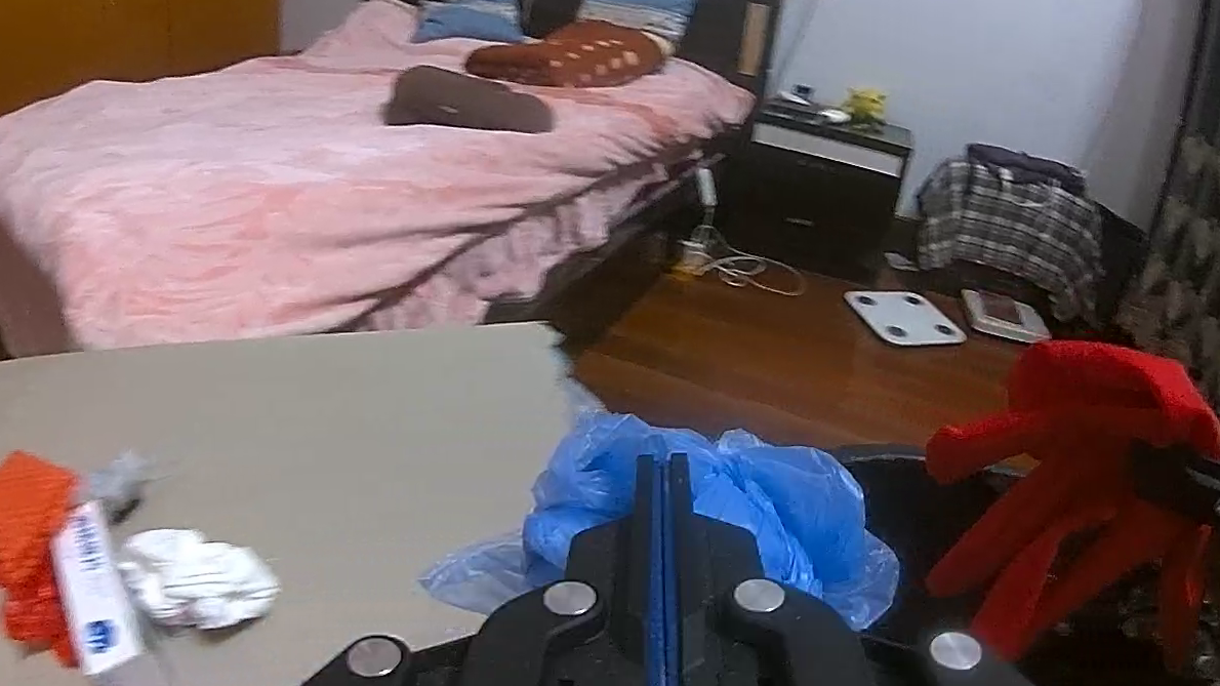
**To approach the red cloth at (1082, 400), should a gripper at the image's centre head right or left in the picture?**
right

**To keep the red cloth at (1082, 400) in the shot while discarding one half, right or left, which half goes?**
left

